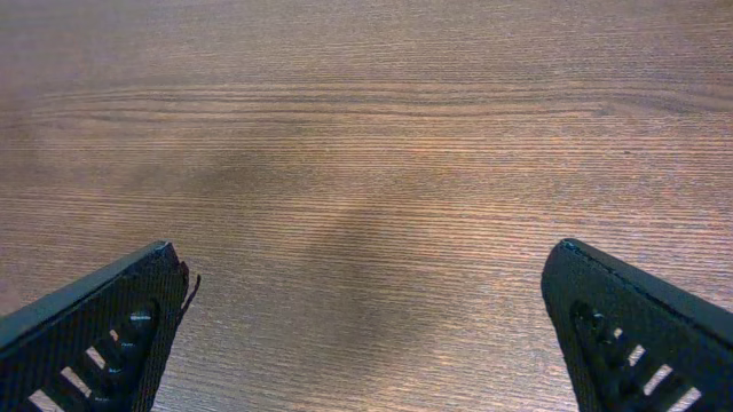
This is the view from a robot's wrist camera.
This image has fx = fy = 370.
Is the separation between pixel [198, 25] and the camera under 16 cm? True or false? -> False
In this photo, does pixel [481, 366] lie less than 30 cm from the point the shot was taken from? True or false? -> True
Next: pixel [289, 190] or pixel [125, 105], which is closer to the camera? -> Pixel [289, 190]
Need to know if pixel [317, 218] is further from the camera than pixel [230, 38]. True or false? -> False
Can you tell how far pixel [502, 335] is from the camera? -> 18.6 cm
